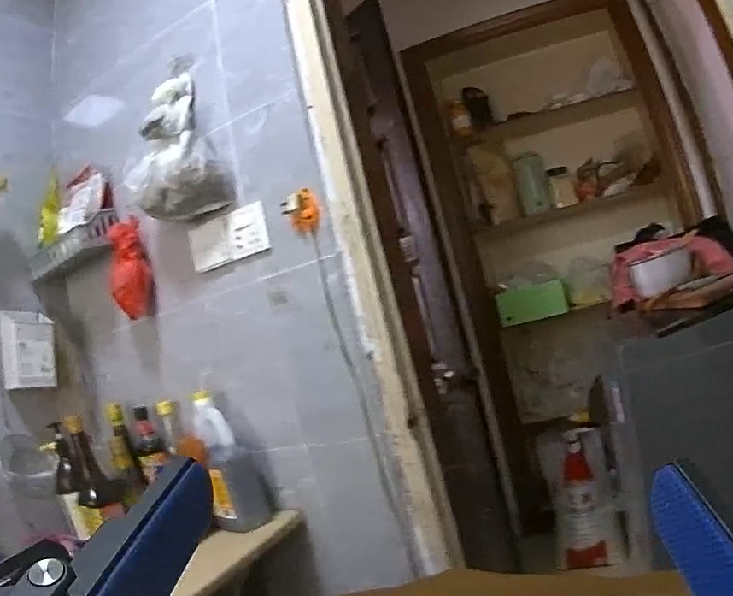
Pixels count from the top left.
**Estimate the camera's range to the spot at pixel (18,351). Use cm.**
93 cm

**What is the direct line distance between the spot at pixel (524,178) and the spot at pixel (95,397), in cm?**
169 cm

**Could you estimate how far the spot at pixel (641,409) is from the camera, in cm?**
99 cm

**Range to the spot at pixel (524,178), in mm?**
1984 mm

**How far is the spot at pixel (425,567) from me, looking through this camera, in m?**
0.83 m

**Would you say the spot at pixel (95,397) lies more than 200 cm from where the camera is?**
no

